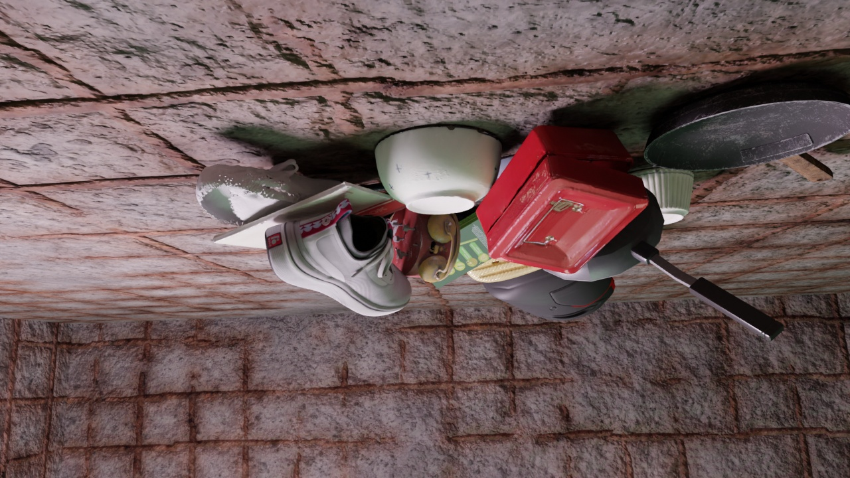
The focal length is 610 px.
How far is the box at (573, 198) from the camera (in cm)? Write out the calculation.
Edges: (478, 206), (647, 205)
Actual span across the line of sight ≈ 19.3 cm
Span in the image = √((647 - 478)² + (206 - 205)²) = 169 px
Depth = focal length · actual span / span in the image = 610 · 19.3 / 169 = 69.7 cm
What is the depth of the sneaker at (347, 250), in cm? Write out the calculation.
Edges: (266, 254), (394, 254)
Actual span across the line of sight ≈ 16.5 cm
Span in the image = 394 - 266 = 128 px
Depth = focal length · actual span / span in the image = 610 · 16.5 / 128 = 78.6 cm
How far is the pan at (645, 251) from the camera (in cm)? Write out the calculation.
Edges: (551, 272), (774, 337)
Actual span across the line of sight ≈ 28.2 cm
Span in the image = √((774 - 551)² + (337 - 272)²) = 232 px
Depth = focal length · actual span / span in the image = 610 · 28.2 / 232 = 74.1 cm
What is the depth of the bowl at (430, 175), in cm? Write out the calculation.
Edges: (375, 160), (501, 160)
Actual span across the line of sight ≈ 15.0 cm
Span in the image = 501 - 375 = 126 px
Depth = focal length · actual span / span in the image = 610 · 15.0 / 126 = 72.6 cm
